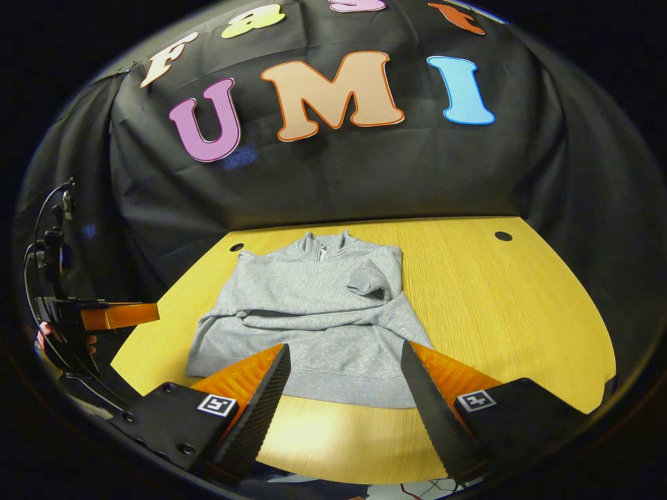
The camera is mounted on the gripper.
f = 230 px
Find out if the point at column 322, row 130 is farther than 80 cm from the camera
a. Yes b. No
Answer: b. No
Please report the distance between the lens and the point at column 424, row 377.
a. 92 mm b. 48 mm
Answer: a. 92 mm
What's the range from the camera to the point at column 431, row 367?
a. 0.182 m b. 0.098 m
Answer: b. 0.098 m
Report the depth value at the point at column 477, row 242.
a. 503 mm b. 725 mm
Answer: a. 503 mm
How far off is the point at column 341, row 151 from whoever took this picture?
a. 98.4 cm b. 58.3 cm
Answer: b. 58.3 cm
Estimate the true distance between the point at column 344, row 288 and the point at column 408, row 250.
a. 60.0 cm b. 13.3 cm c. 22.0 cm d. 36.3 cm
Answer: c. 22.0 cm
